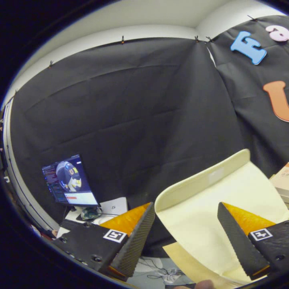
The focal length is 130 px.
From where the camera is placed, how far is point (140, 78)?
772mm

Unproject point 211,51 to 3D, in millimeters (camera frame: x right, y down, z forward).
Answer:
(503, -1039, 784)

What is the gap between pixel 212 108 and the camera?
788 millimetres

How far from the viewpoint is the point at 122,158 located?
2.708 feet

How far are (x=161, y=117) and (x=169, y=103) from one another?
124 millimetres

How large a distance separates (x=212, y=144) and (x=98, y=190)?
0.895 metres

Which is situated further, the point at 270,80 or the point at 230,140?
the point at 230,140

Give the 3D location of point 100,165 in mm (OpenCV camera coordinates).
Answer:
(-308, 156, 821)

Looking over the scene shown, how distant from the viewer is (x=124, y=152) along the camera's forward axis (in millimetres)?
821

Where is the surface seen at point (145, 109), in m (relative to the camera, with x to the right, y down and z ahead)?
(-0.004, -0.254, 0.796)

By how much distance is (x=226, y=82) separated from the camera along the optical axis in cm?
78.4

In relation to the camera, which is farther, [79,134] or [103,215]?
[79,134]

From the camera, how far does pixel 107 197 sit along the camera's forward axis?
84.6 cm

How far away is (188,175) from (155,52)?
109.2cm

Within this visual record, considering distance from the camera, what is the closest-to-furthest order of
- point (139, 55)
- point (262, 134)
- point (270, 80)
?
point (270, 80)
point (262, 134)
point (139, 55)

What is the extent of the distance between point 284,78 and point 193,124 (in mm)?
747

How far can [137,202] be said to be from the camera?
2.757ft

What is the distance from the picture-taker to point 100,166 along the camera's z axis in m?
0.821

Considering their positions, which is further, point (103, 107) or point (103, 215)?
point (103, 107)

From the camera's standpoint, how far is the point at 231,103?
78.5 centimetres

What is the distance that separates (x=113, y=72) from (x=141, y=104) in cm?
37.0

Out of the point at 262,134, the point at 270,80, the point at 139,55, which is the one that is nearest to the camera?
the point at 270,80

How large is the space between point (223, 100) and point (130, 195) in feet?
3.435
